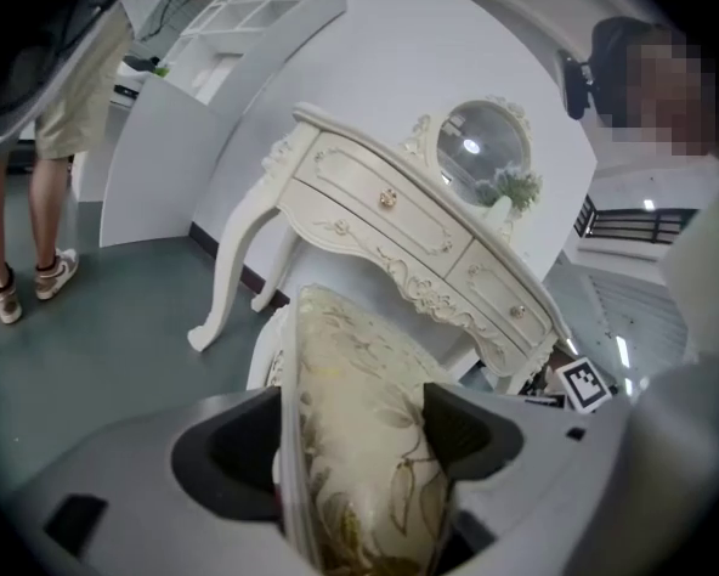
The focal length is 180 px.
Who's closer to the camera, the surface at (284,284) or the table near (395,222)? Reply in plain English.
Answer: Between the surface at (284,284) and the table near (395,222), the one closer to the camera is the table near (395,222).
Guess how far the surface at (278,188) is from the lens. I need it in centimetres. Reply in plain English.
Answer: The surface at (278,188) appears at a camera distance of 35.5 centimetres.
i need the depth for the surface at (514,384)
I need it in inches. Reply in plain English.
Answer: From the viewpoint of this photo, the surface at (514,384) is 16.9 inches away.
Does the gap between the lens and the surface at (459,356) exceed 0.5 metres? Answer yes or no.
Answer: yes
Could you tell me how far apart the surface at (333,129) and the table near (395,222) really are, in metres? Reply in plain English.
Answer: The real-world distance between the surface at (333,129) and the table near (395,222) is approximately 0.232 metres.
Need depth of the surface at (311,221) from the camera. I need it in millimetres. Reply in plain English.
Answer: In camera coordinates, the surface at (311,221) has a depth of 350 millimetres.
